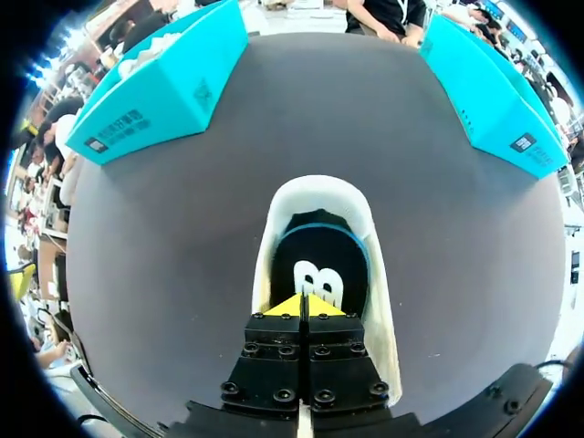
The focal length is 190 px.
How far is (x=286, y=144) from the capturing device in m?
0.212

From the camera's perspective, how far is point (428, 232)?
186 mm

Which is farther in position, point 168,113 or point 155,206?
point 155,206

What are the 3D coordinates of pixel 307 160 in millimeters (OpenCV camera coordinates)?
(2, -72, 207)

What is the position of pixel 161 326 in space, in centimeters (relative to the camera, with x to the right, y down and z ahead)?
(-19.2, 13.6, 17.6)

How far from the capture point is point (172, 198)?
0.207 m

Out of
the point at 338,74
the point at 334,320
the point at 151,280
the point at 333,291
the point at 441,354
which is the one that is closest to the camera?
the point at 334,320

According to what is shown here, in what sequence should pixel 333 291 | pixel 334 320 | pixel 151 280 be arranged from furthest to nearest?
1. pixel 151 280
2. pixel 333 291
3. pixel 334 320

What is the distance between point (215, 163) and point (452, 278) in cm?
32.2

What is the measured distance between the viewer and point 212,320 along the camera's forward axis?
177 millimetres

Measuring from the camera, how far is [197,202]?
20.4 centimetres

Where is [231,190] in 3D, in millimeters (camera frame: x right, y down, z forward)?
(-84, -39, 204)

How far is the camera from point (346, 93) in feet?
0.743

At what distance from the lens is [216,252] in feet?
0.630

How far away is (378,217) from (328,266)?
0.381ft

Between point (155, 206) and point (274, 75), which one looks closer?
point (155, 206)

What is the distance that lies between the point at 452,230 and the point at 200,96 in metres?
0.366

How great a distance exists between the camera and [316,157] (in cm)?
20.7

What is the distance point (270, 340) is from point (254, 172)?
0.591ft

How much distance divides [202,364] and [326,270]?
21.5 cm

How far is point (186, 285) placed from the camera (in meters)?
0.186

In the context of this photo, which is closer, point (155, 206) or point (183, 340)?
point (183, 340)

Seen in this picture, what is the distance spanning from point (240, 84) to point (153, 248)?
283 millimetres
